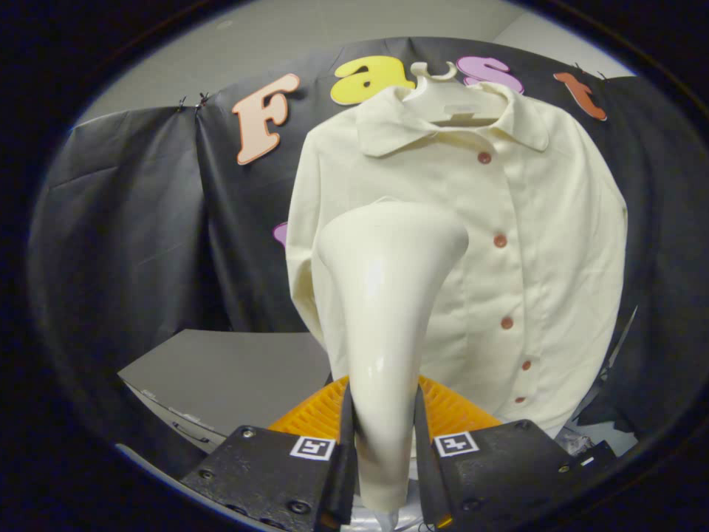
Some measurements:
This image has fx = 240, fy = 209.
In terms of distance to the camera, between the spot at pixel (294, 243) and the spot at pixel (471, 309) the larger belongs to the spot at pixel (294, 243).
The distance from the camera to the spot at pixel (579, 282) is 18.2 cm.
Along the camera's viewing axis, the spot at pixel (371, 307) is 11.7 cm out.
